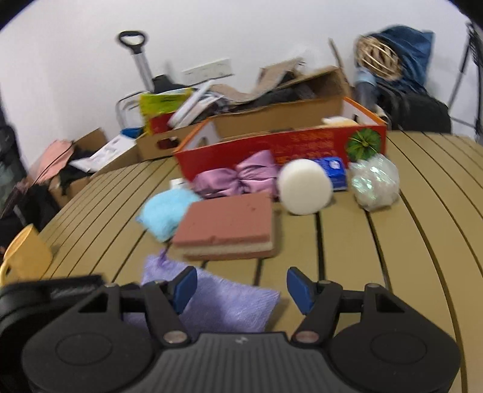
**Question:** check: width of the white round sponge at x=304, y=184 < 4 inches?
**Answer:** Yep.

**Question:** What's the distance from my viewpoint to the white round sponge at x=304, y=184, in inches?
**Answer:** About 9.4 inches.

